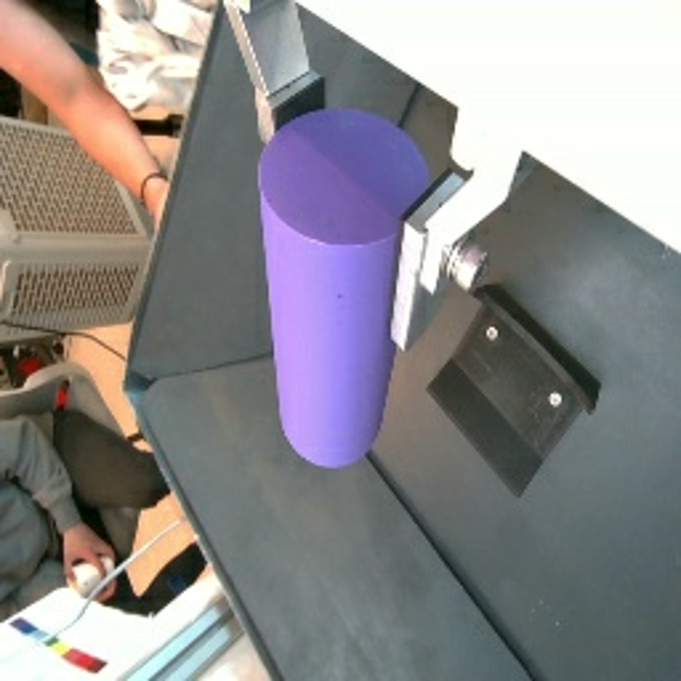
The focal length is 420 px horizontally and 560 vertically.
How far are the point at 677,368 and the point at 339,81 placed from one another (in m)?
0.378

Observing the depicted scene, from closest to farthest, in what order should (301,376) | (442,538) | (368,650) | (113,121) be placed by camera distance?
(301,376) < (368,650) < (442,538) < (113,121)

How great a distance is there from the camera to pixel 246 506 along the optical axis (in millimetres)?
524

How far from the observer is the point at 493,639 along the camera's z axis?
0.450 meters

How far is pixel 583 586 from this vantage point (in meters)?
0.408

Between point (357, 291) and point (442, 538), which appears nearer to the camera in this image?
point (357, 291)

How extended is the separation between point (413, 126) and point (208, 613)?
1.669ft

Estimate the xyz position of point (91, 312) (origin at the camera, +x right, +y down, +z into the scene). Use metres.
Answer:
(-0.902, -0.078, 1.543)

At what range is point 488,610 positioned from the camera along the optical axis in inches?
18.41

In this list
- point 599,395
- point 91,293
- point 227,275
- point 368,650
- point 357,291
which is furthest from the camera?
point 91,293

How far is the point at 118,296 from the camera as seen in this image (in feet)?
5.148

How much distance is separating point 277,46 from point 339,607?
461 mm

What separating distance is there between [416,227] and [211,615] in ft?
1.758

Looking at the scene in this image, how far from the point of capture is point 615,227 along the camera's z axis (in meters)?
0.366

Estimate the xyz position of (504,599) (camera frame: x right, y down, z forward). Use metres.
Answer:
(0.190, 0.216, 0.456)

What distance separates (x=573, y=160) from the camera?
6.0 cm

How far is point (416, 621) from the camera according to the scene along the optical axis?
46.3 centimetres

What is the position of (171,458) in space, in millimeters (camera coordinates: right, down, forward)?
(-217, 120, 557)

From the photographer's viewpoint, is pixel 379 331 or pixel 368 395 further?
pixel 368 395

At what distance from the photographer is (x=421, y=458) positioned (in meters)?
0.498

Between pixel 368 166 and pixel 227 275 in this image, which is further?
pixel 227 275

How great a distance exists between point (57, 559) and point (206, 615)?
128.8 centimetres

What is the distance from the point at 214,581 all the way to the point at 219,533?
76 mm
